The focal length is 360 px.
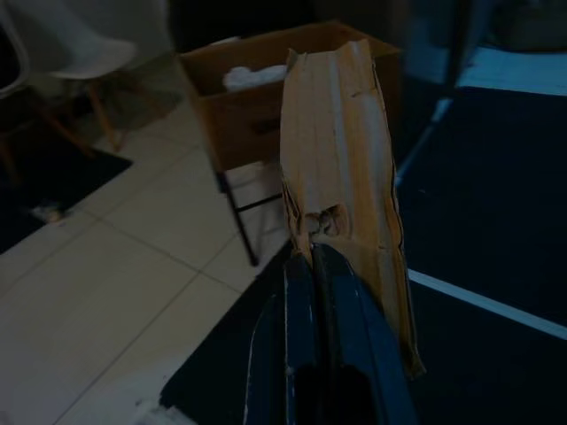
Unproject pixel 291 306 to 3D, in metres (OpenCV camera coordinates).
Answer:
(0.002, 0.021, 0.078)

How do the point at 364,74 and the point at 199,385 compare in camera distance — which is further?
the point at 199,385

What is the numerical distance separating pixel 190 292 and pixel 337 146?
38.60 inches

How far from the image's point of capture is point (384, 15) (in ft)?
3.148

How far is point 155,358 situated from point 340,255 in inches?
36.79

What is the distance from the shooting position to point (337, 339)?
0.229 feet

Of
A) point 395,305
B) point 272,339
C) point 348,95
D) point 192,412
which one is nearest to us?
point 272,339

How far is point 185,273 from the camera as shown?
1089 mm

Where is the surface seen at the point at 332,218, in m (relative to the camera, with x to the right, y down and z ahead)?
(0.017, 0.003, 0.120)

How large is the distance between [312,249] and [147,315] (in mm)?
1001

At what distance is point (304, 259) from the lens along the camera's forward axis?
0.355ft

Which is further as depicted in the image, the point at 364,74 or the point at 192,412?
the point at 192,412

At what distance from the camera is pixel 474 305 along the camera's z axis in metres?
0.868

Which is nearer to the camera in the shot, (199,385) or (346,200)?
(346,200)

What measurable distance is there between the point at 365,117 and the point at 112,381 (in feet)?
3.198

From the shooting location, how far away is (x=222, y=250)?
3.736ft

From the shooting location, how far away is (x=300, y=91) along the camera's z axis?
0.475 ft

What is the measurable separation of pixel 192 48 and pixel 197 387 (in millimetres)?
851

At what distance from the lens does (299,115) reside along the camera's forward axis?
14.0 centimetres

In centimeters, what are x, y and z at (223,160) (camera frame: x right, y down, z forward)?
(-12.4, -10.2, 77.5)

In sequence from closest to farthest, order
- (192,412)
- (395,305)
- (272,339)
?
1. (272,339)
2. (395,305)
3. (192,412)

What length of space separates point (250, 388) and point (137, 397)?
931 mm

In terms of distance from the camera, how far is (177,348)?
0.908m
